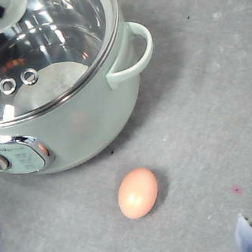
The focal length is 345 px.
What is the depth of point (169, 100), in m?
0.46
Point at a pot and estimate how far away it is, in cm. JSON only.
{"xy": [90, 120], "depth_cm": 36.7}
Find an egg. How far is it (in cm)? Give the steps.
Pixel: (138, 192)
Edge pixels: (132, 218), (143, 168)
Size in pixels = sqrt((143 - 132)^2 + (218 - 168)^2) = 51 px
True size: about 5.8 cm
Distance from the camera = focal length * true size / size in pixels = 345 * 5.8 / 51 = 39.2 cm
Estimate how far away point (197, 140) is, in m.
0.43
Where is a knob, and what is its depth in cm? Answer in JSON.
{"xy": [14, 7], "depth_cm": 34.2}
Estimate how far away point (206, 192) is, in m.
0.40
